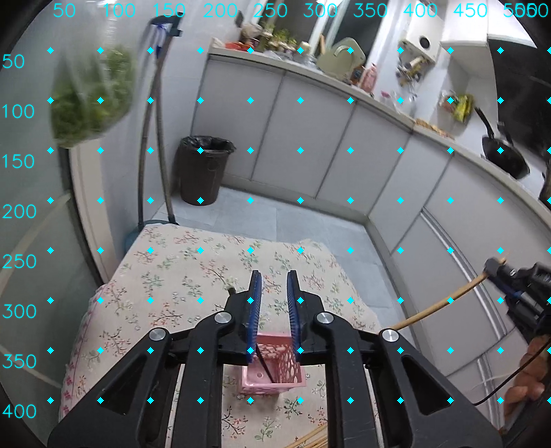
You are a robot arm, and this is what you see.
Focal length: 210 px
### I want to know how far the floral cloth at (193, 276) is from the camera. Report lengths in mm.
About 391 millimetres

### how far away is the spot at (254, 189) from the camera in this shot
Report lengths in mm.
About 1250 millimetres

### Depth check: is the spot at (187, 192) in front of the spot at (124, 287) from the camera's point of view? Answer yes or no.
No

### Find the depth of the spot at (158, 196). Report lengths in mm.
About 876 millimetres

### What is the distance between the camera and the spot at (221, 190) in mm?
About 1196 millimetres

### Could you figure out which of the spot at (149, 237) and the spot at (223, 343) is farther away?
The spot at (149, 237)

